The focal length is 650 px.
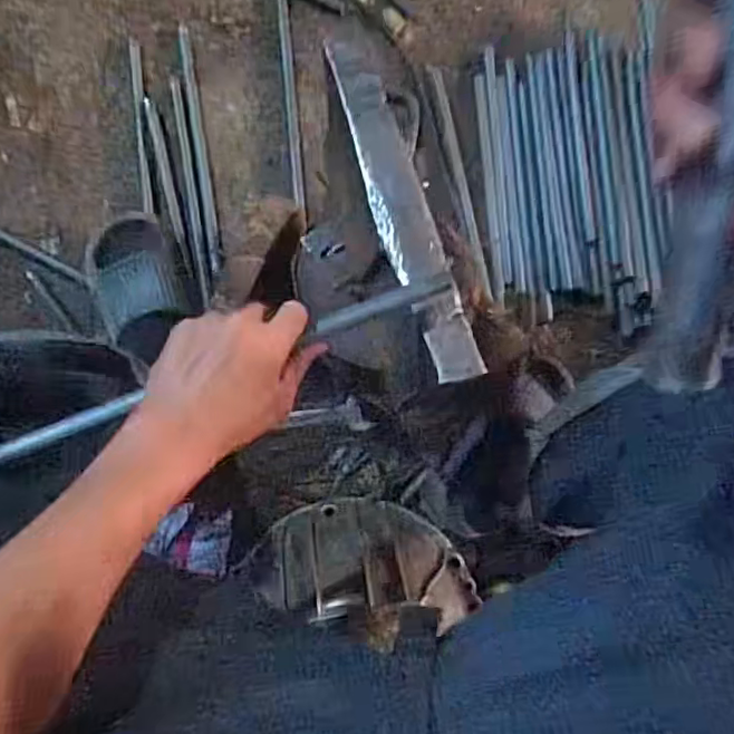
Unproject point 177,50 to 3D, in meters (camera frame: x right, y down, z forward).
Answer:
(-0.250, -0.418, 0.865)

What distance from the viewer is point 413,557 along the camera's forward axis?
74.2 cm

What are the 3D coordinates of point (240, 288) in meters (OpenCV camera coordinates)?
(-0.133, -0.082, 0.686)

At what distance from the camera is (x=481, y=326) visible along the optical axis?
2.675ft

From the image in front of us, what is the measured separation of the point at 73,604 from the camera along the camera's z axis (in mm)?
324

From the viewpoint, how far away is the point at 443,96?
90.4 cm

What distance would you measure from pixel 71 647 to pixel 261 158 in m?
0.687

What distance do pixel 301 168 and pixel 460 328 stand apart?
45.6 centimetres

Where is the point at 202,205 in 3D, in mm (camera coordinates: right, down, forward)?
(-212, -208, 845)

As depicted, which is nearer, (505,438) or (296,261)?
(296,261)

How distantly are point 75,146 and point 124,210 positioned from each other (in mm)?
107

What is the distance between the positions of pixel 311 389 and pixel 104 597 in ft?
1.712

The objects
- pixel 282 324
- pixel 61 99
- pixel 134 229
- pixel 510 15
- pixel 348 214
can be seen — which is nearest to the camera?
pixel 282 324

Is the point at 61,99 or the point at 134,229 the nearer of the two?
the point at 134,229

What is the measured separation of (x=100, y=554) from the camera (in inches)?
13.44

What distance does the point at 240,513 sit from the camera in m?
0.831

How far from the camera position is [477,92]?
2.991ft

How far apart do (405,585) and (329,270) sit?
0.344m

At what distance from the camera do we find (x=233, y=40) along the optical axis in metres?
0.881

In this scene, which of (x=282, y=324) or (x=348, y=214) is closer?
(x=282, y=324)

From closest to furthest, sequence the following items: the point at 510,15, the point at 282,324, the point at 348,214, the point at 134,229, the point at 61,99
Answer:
the point at 282,324, the point at 348,214, the point at 134,229, the point at 61,99, the point at 510,15

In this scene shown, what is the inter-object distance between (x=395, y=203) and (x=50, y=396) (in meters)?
0.395

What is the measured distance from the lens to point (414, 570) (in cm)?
71.9
